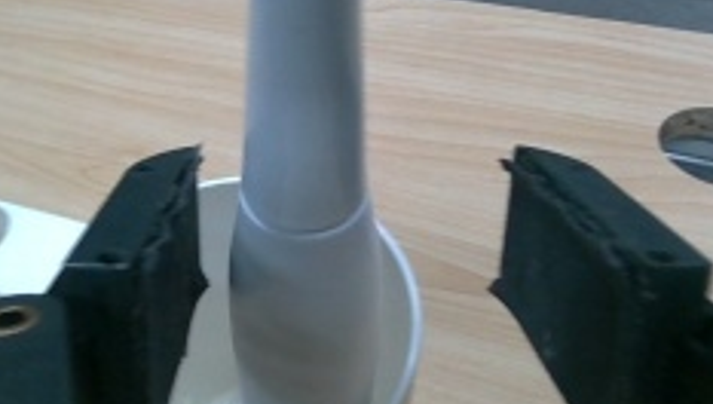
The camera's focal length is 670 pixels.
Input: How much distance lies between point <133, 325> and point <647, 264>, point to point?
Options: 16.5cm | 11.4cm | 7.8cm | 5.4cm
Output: 5.4cm
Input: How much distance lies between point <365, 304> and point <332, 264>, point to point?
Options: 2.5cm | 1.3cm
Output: 1.3cm
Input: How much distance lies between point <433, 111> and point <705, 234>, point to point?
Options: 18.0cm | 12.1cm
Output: 12.1cm
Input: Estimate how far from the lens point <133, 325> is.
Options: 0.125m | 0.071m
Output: 0.071m
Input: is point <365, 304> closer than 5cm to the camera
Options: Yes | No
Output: No
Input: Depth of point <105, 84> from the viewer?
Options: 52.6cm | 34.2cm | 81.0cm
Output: 34.2cm
